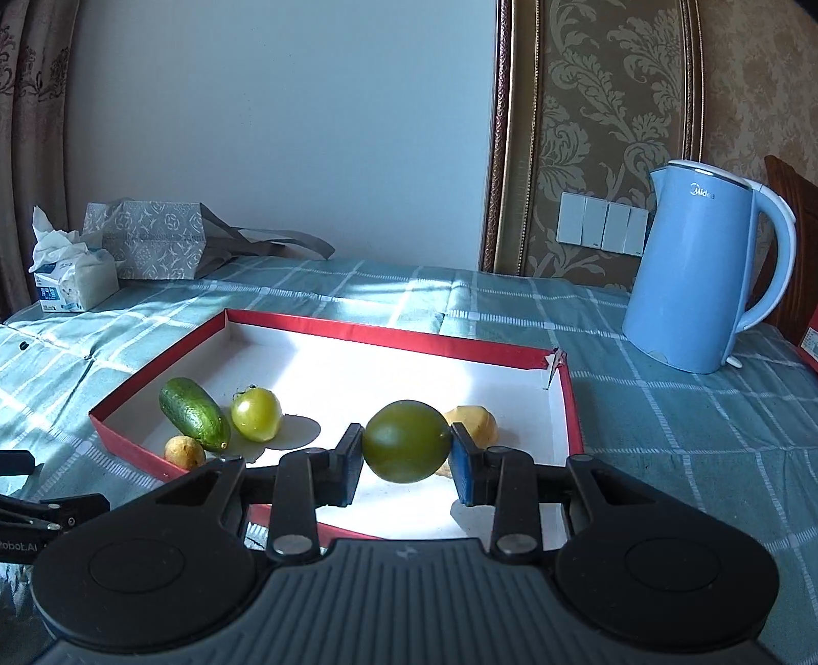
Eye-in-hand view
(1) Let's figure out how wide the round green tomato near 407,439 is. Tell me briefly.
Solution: Just about 31 millimetres.
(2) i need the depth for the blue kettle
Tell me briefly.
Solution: Estimated at 344 millimetres.
